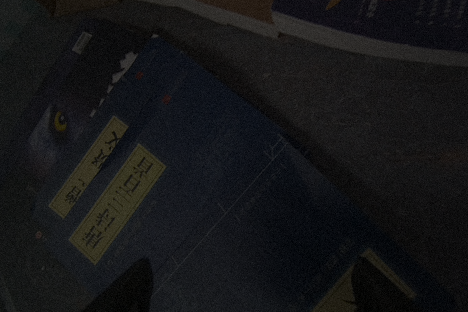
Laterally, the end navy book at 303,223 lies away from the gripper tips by 32 mm to the right.
